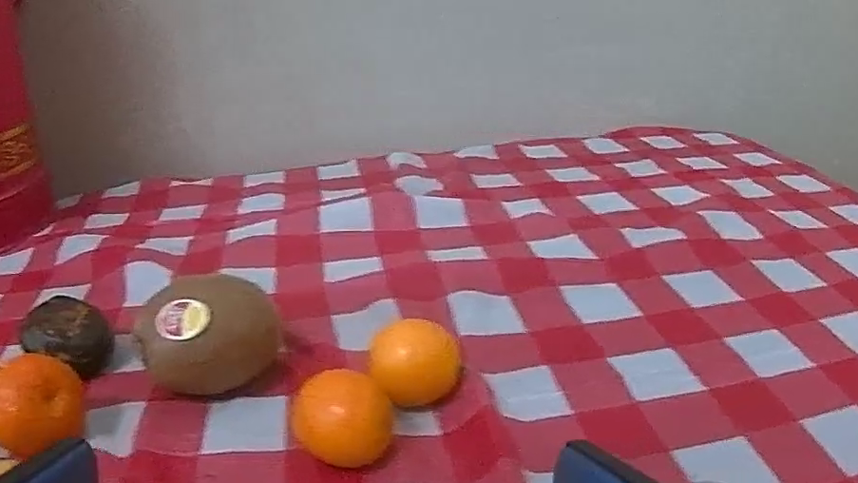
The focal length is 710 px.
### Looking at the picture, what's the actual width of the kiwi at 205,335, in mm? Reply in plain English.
The physical width of the kiwi at 205,335 comes out to 53 mm.

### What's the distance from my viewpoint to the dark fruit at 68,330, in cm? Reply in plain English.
The dark fruit at 68,330 has a depth from the camera of 28.9 cm.

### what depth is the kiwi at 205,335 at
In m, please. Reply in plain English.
The kiwi at 205,335 appears at a camera distance of 0.253 m.

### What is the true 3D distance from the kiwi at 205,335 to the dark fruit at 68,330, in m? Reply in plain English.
Measured point to point, the kiwi at 205,335 and the dark fruit at 68,330 are 0.075 m apart.

